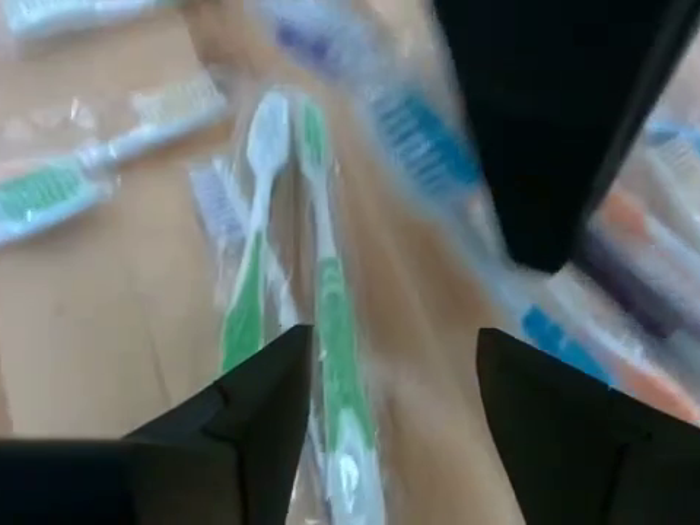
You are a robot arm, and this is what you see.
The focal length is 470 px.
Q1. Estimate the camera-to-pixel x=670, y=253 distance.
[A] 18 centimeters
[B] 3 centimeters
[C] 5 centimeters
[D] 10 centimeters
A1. [A]

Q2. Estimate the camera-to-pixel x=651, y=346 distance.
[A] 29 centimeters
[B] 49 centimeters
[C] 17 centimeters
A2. [C]

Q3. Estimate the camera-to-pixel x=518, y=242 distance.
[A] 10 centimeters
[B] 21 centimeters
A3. [A]

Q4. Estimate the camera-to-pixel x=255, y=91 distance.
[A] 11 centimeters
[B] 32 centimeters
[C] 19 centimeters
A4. [C]

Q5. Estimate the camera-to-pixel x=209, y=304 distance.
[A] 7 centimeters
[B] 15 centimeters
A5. [B]

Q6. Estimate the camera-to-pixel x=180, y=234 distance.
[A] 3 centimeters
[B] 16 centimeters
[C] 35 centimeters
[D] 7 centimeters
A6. [B]

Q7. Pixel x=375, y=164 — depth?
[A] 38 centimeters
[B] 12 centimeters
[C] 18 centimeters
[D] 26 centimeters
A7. [C]

